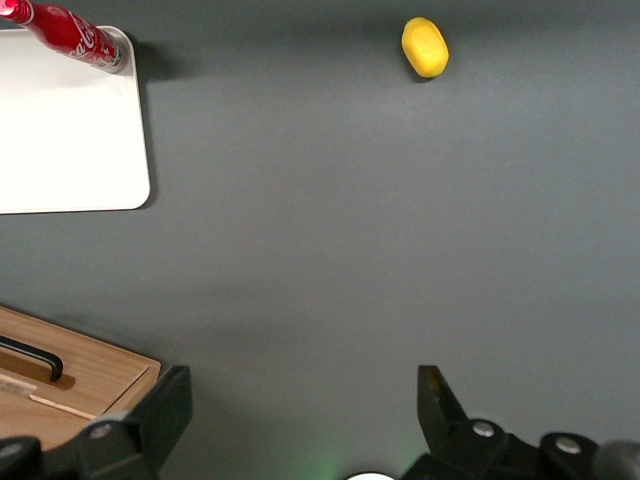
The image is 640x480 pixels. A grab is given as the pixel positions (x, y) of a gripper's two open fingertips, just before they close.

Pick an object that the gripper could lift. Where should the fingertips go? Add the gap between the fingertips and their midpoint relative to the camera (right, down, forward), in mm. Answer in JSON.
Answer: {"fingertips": [[400, 63], [444, 36]], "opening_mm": 71, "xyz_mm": [140, -274, 551]}

